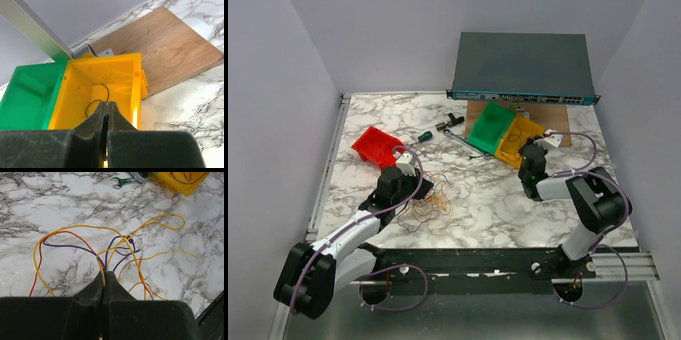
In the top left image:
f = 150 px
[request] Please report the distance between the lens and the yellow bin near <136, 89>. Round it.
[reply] 18 cm or so.
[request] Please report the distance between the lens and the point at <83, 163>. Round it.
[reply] 5 cm or so.
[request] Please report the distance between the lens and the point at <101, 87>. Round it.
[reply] 28 cm or so.
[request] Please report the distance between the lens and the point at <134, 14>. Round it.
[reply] 43 cm or so.
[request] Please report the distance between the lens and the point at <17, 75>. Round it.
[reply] 28 cm or so.
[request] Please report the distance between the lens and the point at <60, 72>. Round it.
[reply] 24 cm or so.
